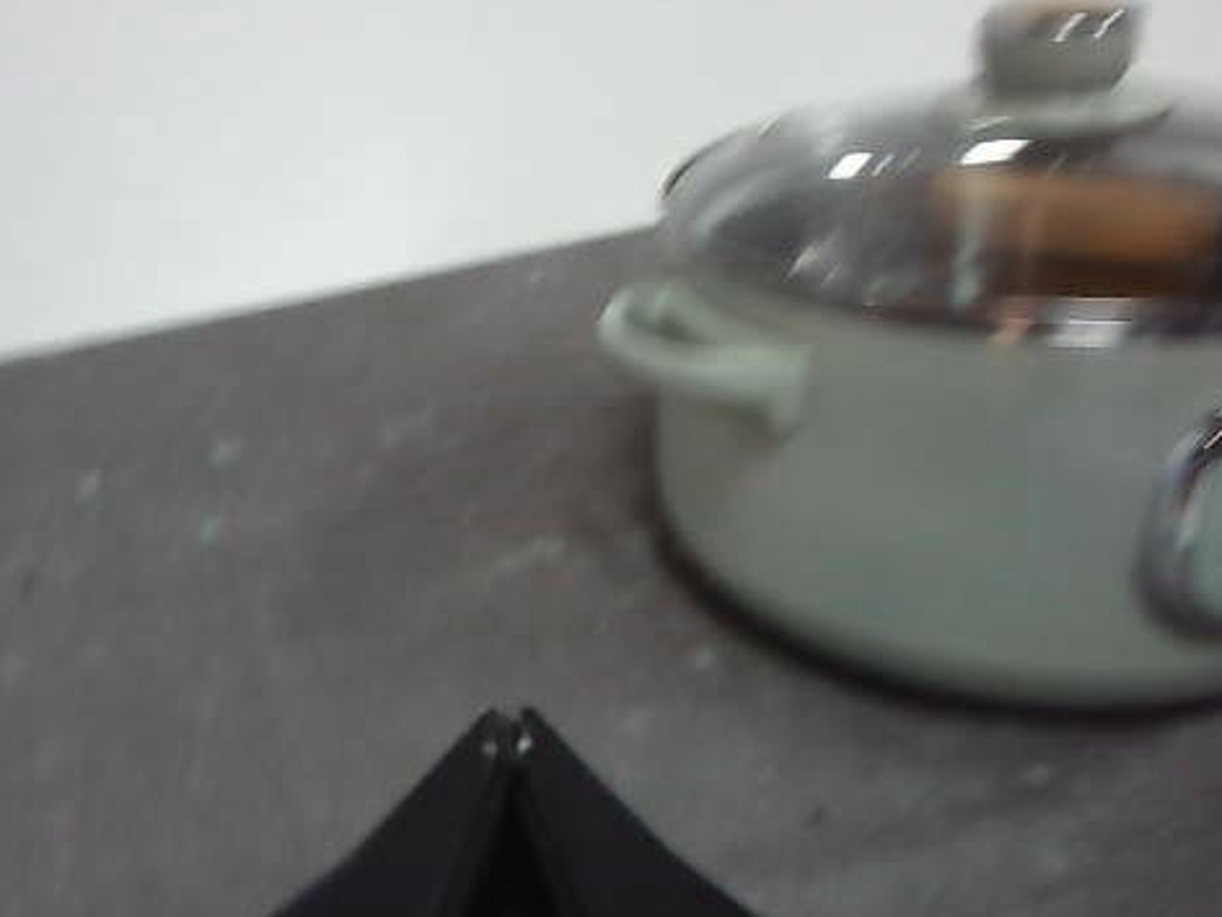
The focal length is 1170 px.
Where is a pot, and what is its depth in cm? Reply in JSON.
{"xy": [956, 514], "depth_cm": 32.0}
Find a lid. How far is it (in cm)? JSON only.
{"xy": [1008, 161], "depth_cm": 36.6}
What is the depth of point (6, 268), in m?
0.692
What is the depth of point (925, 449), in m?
0.316
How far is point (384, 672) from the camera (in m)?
0.414
